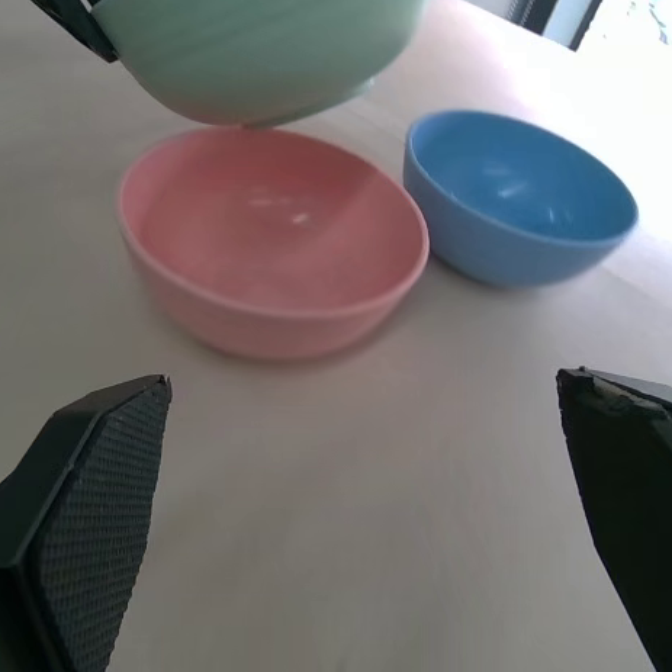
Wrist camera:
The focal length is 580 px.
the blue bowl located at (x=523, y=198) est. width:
11.3 cm
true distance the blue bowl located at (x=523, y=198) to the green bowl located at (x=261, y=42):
21.6 cm
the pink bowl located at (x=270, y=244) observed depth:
28.6 cm
